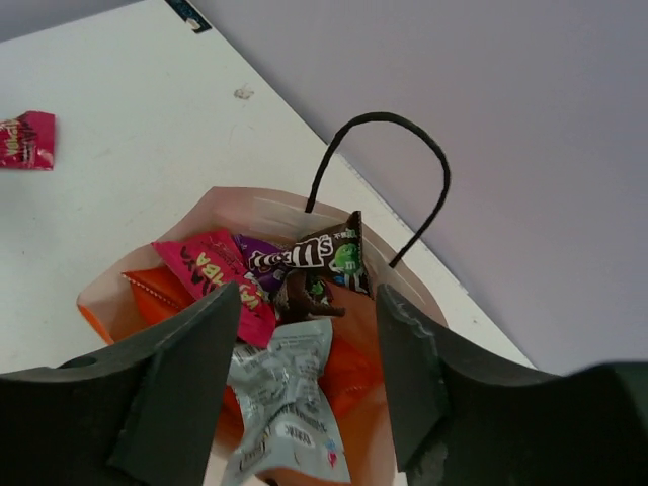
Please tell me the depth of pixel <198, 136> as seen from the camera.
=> 23.7 inches or so.
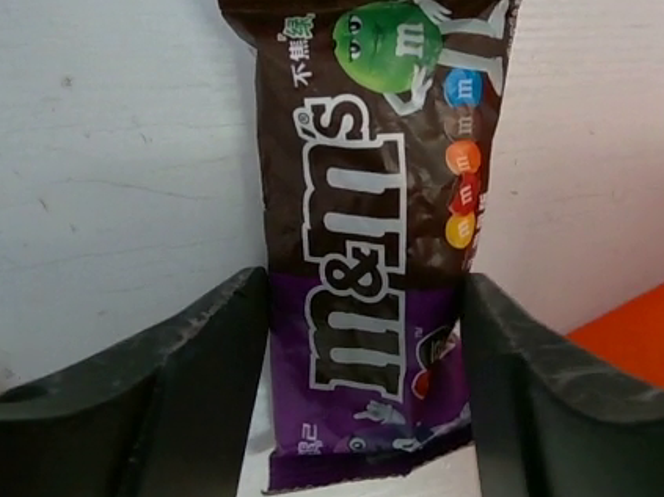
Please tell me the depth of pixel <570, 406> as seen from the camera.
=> 2.6 inches or so.
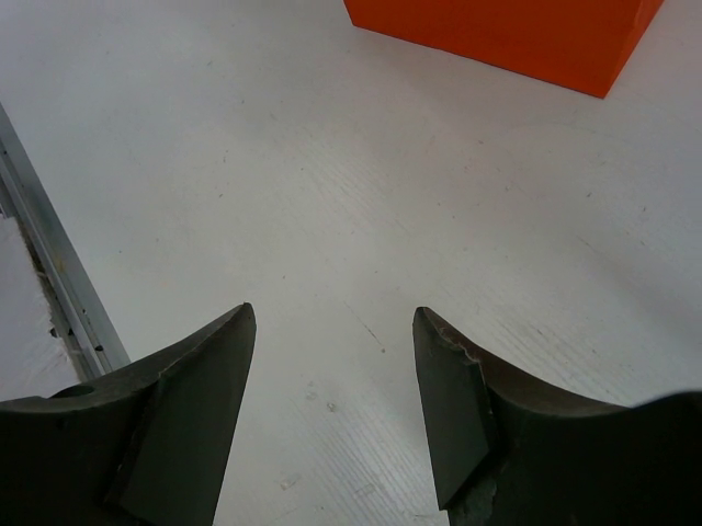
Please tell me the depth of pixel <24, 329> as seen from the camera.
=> 14.5 inches or so.
